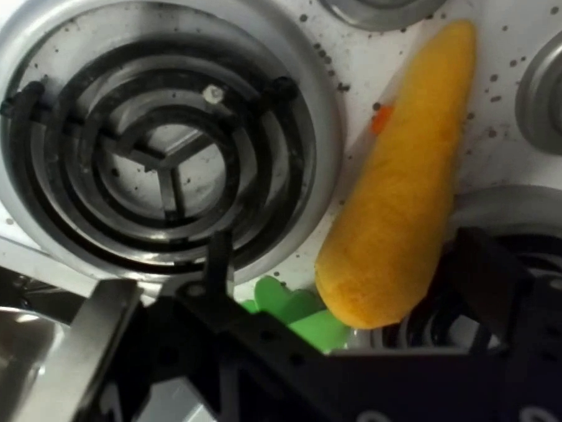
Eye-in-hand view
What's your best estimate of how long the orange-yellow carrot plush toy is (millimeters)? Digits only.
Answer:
113
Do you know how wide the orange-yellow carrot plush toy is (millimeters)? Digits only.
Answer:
33
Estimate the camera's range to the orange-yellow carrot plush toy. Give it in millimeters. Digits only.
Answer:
158
